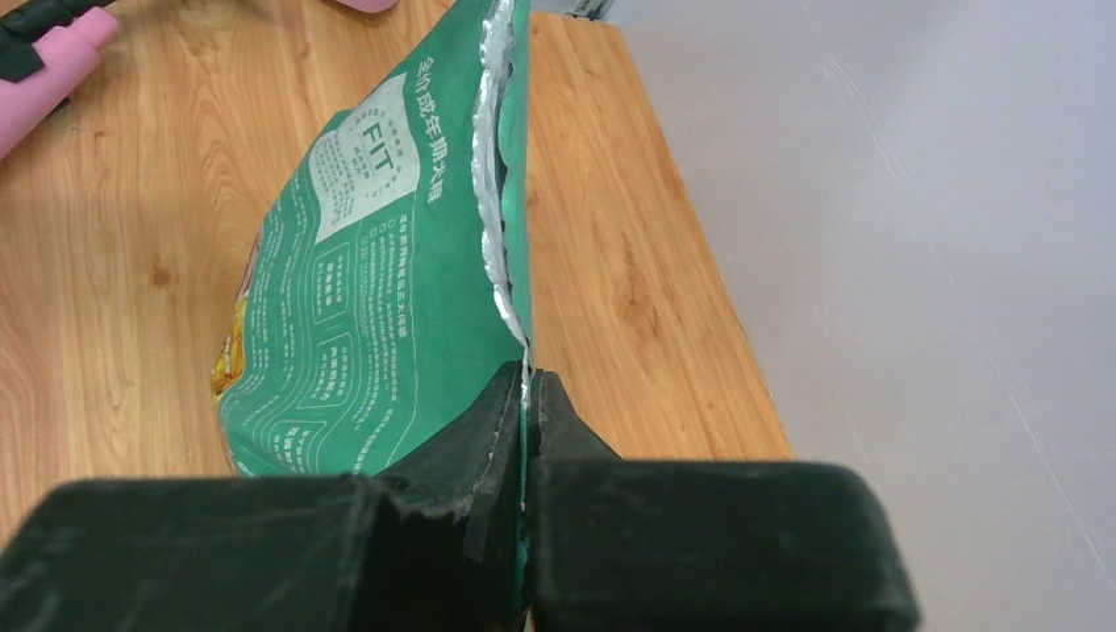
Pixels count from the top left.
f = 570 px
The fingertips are 33.8 cm off the table.
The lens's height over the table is 46.8 cm.
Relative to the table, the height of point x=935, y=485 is 14.0 cm.
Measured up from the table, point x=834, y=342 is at 10.5 cm.
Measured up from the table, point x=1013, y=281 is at 27.5 cm.
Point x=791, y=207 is 12.5 cm above the table.
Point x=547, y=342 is 0.0 cm above the table.
